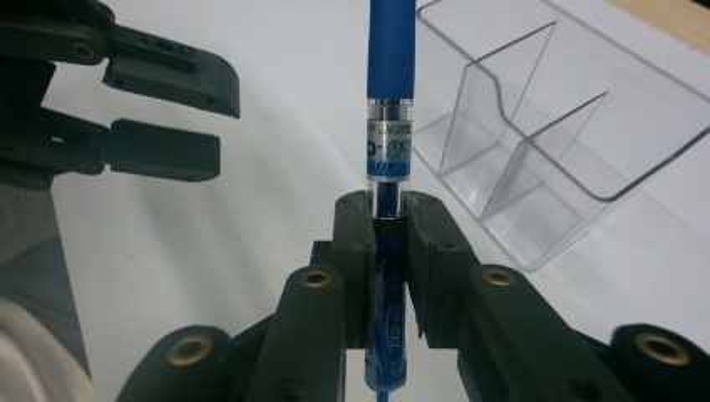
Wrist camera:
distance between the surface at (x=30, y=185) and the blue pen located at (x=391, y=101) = 15 centimeters
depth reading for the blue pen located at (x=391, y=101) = 9 centimeters
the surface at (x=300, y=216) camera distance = 25 centimeters
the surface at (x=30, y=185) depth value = 15 centimeters
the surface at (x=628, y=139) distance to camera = 17 centimeters
